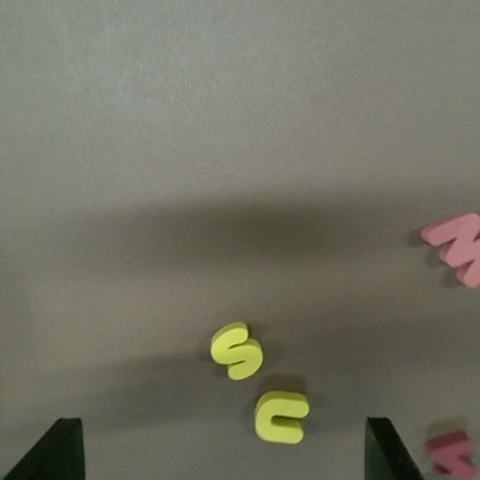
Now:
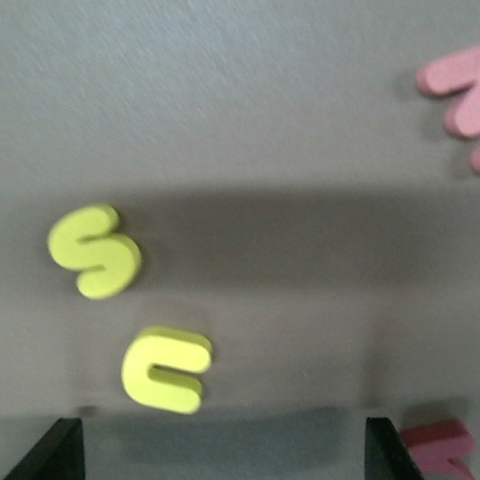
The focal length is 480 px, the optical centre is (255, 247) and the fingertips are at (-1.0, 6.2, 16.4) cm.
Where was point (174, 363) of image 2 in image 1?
[286, 413]
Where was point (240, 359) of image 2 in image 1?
[325, 407]
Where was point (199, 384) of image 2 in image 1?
[302, 424]
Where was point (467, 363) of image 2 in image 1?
[466, 395]
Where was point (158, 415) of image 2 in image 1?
[278, 446]
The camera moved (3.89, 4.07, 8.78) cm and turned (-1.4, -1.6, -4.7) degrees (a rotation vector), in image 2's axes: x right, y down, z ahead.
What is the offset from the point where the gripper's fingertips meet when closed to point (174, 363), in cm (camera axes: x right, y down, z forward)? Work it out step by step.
Match in image 1: (286, 413)
Lens distortion: small
Corrected for the turn = (286, 413) rotated by (1.4, 1.6, 4.7) degrees = (286, 403)
Shift in x = 286 - 174 = 112 px
Pixels from centre = 286 - 255 = 31 px
Depth = (focal length × move right - pixels from centre × move ahead) / shift = (480 × 3.89 - 31 × 8.78) / 112 = (1867.2 - 272.18) / 112 = 1595.02 / 112 = 14.2 cm
Right of the camera = (x - centre x) × depth / focal length = (174 - 255) × 14.2 / 480 = -2.4 cm
Down from the camera = (y - centre y) × depth / focal length = (363 - 247) × 14.2 / 480 = 3.4 cm
From the fingertips = (right, down, depth) - fingertips = (-2.4, 3.4, 14.2) - (-1.0, 6.2, 16.4) = (-1.4, -2.8, -2.2) cm
Would closing now pinch that exact spot? no
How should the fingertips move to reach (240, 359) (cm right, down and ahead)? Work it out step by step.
Match in image 1: (325, 407)
Lens distortion: small
Corrected for the turn = (325, 407) rotated by (1.4, 1.6, 4.7) degrees = (325, 400)
Shift in x = 325 - 240 = 85 px
Pixels from centre = 325 - 255 = 70 px
Depth = (focal length × move right - pixels from centre × move ahead) / shift = (480 × 3.89 - 70 × 8.78) / 85 = (1867.2 - 614.6) / 85 = 1252.6 / 85 = 14.7 cm
Right of the camera = (x - centre x) × depth / focal length = (240 - 255) × 14.7 / 480 = -0.5 cm
Down from the camera = (y - centre y) × depth / focal length = (359 - 247) × 14.7 / 480 = 3.4 cm
From the fingertips = (right, down, depth) - fingertips = (-0.5, 3.4, 14.7) - (-1.0, 6.2, 16.4) = (0.5, -2.8, -1.7) cm
Would closing now pinch that exact spot? no
